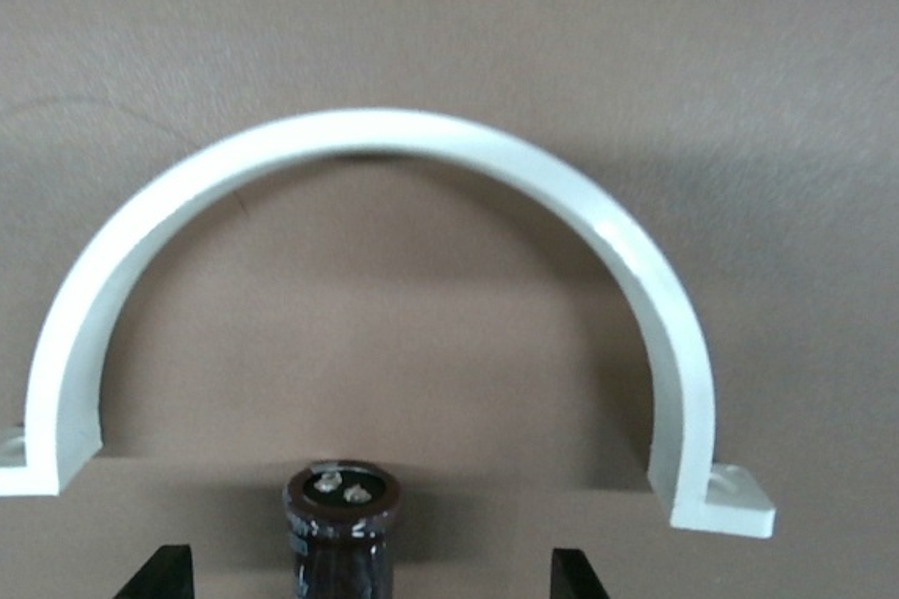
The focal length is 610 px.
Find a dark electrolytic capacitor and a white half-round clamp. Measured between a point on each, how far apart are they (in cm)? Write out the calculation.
Dark electrolytic capacitor: at (339, 502), depth ≈ 15.2 cm
White half-round clamp: at (703, 494), depth ≈ 14.5 cm
Difference in the image plane ≈ 8.8 cm
Depth difference = 15.2 - 14.5 = 0.7 cm
Straight-line distance = √(difference in the image plane² + depth difference²) = √(8.8² + 0.7²) = 8.8 cm
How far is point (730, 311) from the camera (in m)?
0.158
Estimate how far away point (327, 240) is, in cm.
15.1
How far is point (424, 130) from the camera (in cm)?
12.2
